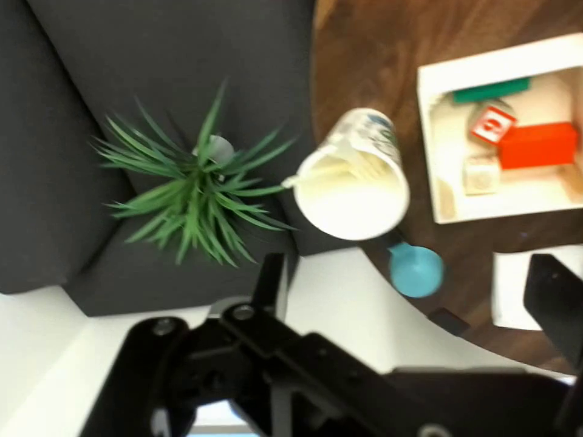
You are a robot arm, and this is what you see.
### Where in the image do you see the turquoise scoop, and how far from the camera (in metres)? It may not be in the frame, in which case answer "N/A".
415,272, 0.49 m

### Distance of the spot at pixel 108,336 from camera < 0.9 m? Yes or no?
no

